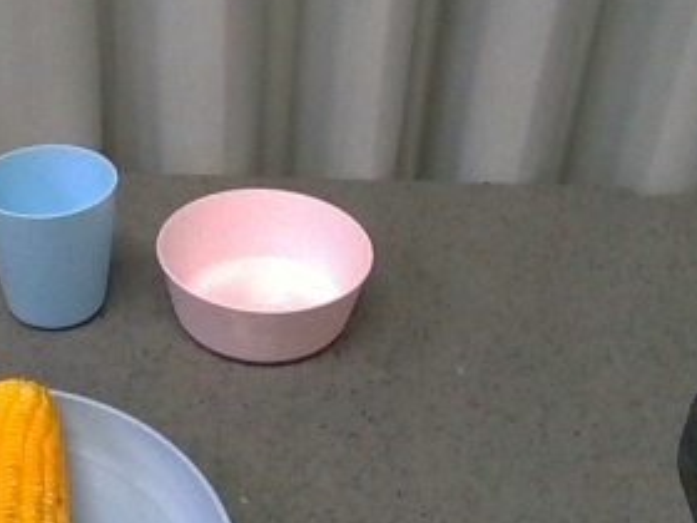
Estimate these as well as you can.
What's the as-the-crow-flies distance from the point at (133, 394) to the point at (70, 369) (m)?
0.039 m.

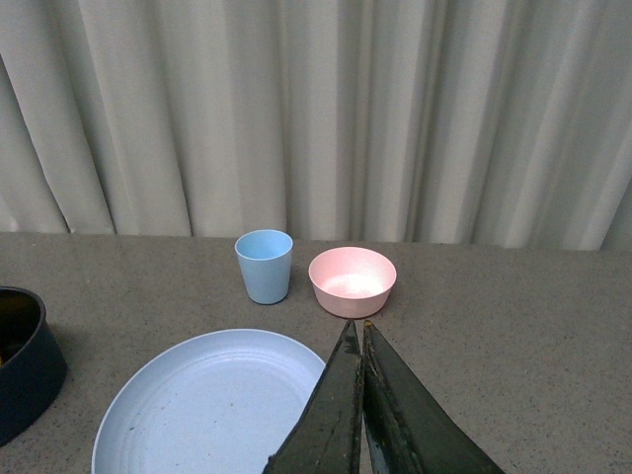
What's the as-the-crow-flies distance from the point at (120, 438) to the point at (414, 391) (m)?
0.380 m.

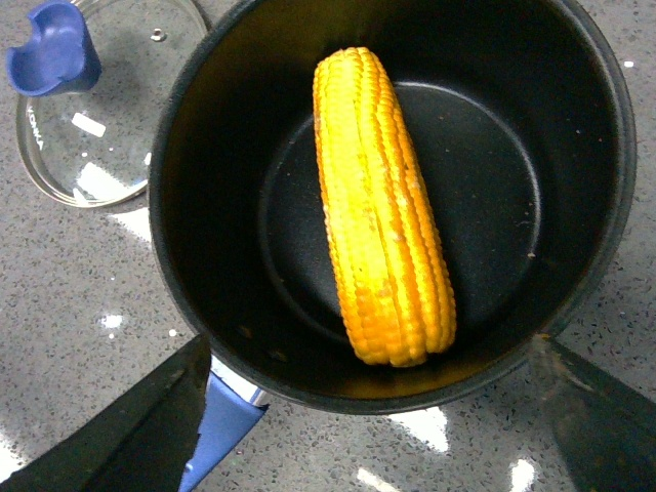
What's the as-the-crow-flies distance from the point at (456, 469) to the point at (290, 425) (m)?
0.088 m.

